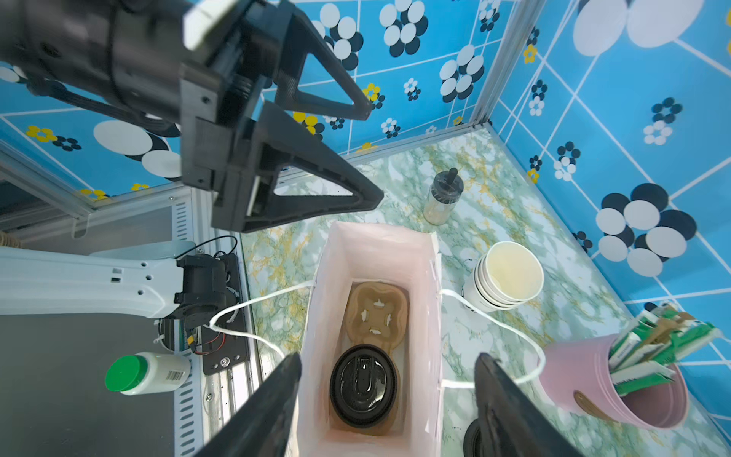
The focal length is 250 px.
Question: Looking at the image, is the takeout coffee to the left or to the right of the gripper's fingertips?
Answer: Left

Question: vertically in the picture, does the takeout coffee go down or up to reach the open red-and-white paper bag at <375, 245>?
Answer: Up

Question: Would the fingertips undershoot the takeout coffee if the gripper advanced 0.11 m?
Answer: Yes

